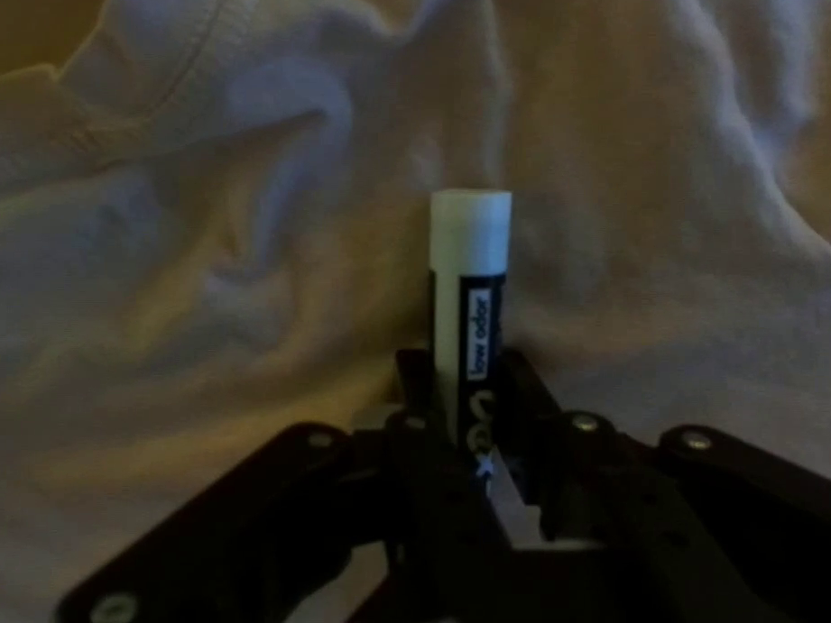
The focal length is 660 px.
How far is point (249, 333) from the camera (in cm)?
17.3
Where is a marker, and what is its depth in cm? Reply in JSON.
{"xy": [468, 211], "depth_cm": 14.9}
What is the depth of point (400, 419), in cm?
12.9
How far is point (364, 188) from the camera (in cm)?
16.4
